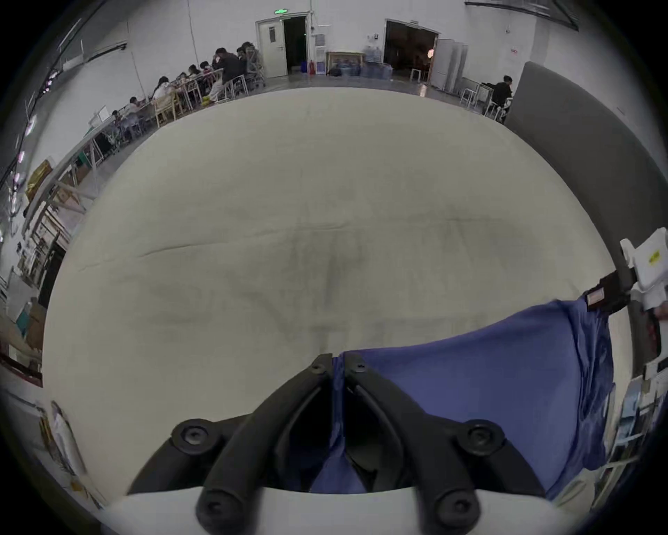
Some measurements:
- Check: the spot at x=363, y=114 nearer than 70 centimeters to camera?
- yes
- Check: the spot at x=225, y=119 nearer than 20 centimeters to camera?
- no
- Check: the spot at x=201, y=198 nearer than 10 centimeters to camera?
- no
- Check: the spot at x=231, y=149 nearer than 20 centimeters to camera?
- no
